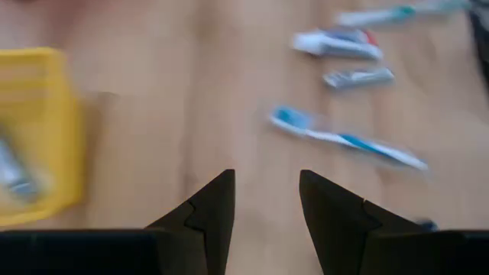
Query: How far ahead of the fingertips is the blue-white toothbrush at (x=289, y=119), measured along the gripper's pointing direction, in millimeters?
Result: About 121 millimeters, forward only.
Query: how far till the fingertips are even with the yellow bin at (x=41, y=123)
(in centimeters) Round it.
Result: That'd be 10 centimeters.
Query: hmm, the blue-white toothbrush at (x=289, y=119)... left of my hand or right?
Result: Right, as far as I can tell.
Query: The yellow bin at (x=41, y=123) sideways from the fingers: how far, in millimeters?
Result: That's 182 millimeters to the left.
